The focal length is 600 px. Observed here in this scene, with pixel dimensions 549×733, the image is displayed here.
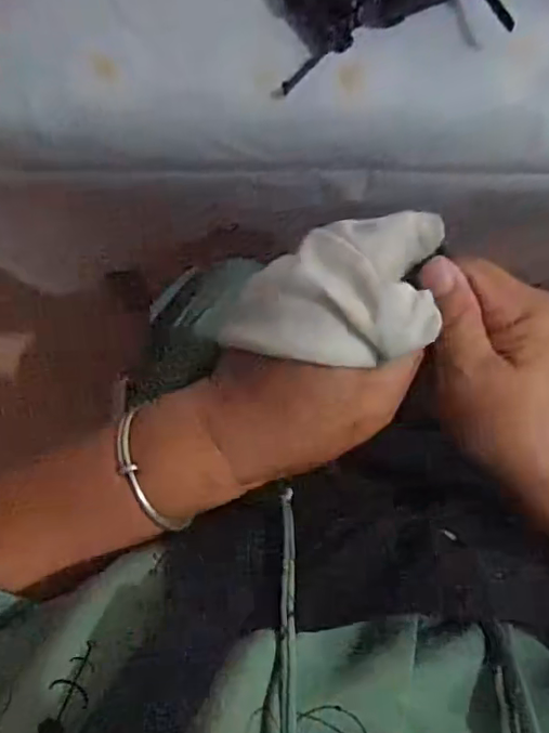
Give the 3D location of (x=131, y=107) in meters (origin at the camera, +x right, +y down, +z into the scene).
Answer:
(-0.082, -0.131, 0.355)

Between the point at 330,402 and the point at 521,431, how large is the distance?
80 millimetres

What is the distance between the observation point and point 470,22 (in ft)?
1.20

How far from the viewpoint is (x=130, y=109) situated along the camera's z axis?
35.5 cm

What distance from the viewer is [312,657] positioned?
21.1 centimetres

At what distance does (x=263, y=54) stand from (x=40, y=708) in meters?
0.34

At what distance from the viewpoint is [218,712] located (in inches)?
7.00

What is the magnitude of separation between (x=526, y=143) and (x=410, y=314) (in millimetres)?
188

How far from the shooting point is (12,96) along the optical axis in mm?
350

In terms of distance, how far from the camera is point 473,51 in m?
0.37

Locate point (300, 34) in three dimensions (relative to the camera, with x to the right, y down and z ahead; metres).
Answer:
(0.009, -0.165, 0.364)

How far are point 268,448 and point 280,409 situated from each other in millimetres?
19

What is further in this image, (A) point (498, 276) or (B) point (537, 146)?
(B) point (537, 146)

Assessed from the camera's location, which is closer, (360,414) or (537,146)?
(360,414)

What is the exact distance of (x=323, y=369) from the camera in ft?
0.78

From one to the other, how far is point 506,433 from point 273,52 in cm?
24.1

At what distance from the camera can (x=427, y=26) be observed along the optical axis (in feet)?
1.20

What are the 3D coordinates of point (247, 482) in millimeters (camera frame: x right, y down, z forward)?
(-14, 55, 259)

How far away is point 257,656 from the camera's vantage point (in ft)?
0.65

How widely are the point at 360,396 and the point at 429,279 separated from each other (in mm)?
63
